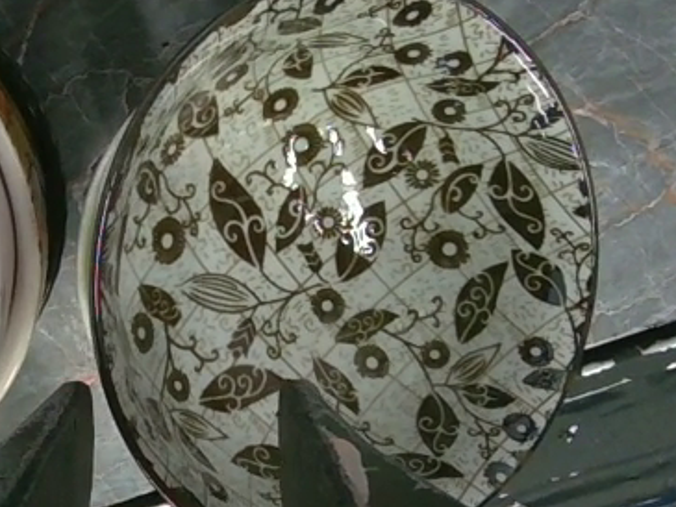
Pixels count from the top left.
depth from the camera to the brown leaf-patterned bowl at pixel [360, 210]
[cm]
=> 20.8
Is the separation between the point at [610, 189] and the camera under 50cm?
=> yes
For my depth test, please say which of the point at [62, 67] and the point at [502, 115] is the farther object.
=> point at [62, 67]
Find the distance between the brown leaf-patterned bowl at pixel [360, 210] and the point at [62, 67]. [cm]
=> 9.9
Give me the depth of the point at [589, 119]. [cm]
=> 26.2
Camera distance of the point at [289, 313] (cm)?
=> 20.4
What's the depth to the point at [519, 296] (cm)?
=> 19.9
